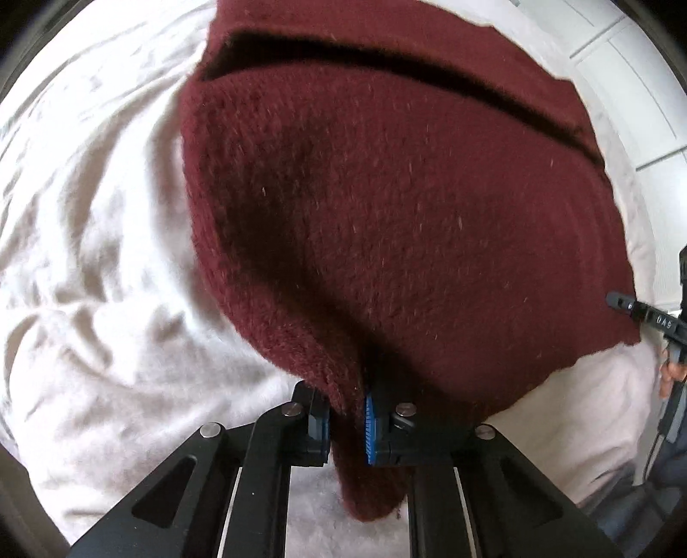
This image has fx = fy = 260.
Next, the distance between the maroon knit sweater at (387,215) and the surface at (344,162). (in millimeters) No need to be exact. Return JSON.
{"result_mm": 29}
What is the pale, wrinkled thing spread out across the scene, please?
A white cloth.
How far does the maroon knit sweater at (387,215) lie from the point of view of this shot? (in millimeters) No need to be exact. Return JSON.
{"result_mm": 103}
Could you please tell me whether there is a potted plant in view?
No, there isn't.
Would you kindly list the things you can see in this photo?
A dark red fabric item, a wrinkled white cloth, black gripper jaws, part of another black device at the right with a hand beside it, and a white panelled surface.
